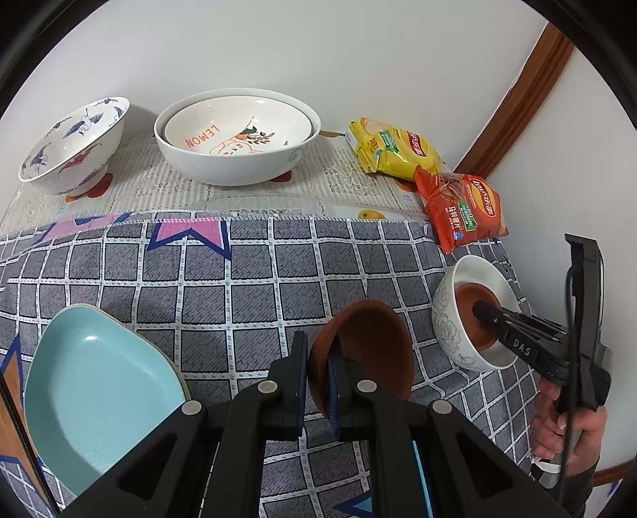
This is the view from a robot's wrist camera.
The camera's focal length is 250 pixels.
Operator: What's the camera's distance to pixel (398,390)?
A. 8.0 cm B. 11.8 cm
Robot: B.
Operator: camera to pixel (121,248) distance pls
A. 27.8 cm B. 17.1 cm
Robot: B.
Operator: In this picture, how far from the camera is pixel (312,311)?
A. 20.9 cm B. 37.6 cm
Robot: A.
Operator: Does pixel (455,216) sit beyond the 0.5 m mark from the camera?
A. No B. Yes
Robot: A.
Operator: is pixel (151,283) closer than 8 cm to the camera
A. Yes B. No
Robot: B.
